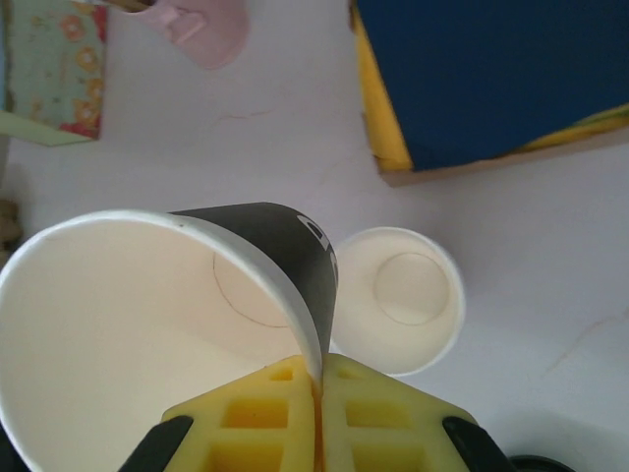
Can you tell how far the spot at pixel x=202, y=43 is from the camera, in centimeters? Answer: 43 centimeters
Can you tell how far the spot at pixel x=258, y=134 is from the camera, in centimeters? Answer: 44 centimeters
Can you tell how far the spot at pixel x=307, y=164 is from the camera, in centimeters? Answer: 42 centimeters
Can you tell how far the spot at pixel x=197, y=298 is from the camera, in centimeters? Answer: 16 centimeters
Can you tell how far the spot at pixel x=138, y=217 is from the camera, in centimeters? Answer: 8 centimeters
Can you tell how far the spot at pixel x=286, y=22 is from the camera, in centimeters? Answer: 44 centimeters
